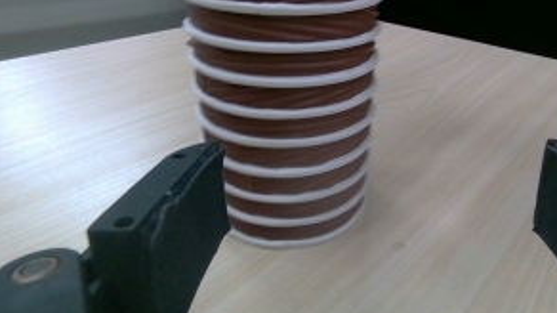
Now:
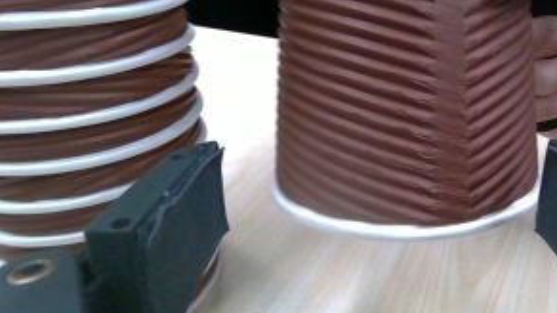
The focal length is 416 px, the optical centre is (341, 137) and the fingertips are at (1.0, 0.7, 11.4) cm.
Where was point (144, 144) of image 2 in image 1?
[344, 75]
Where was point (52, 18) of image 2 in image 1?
out of view
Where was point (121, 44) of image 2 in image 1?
out of view
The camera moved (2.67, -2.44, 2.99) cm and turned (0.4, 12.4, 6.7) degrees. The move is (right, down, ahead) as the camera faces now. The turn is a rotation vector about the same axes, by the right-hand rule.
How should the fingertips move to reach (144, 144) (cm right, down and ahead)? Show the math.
Match in image 1: (344, 75)
Lens distortion: small
With the camera's turn undone = (344, 75) rotated by (-0.4, -12.4, -6.7) degrees = (246, 82)
Disparity in x = 246 - 144 = 102 px
Pixels from centre = 246 - 341 = -95 px
Depth = (focal length × move right - pixels from centre × move ahead) / disparity = (416 × 2.67 - (-95) × 2.99) / 102 = (1110.72 - (-284.05)) / 102 = 1394.77 / 102 = 13.7 cm
Right of the camera = (x - centre x) × depth / focal length = (144 - 341) × 13.7 / 416 = -6.5 cm
Down from the camera = (y - centre y) × depth / focal length = (144 - 137) × 13.7 / 416 = 0.2 cm
From the fingertips = (right, down, depth) - fingertips = (-6.5, 0.2, 13.7) - (1.0, 0.7, 11.4) = (-7.5, -0.5, 2.3) cm
Would closing now pinch that exact spot? no
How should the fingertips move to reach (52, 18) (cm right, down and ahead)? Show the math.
Match in image 1: out of view, so can't triangulate
Depth ≈ 10.6 cm
Right of the camera ≈ -7.5 cm
Down from the camera ≈ -3.1 cm
From the fingertips = (right, down, depth) - fingertips = (-7.5, -3.1, 10.6) - (1.0, 0.7, 11.4) = (-8.5, -3.8, -0.8) cm
Would closing now pinch that exact spot? no
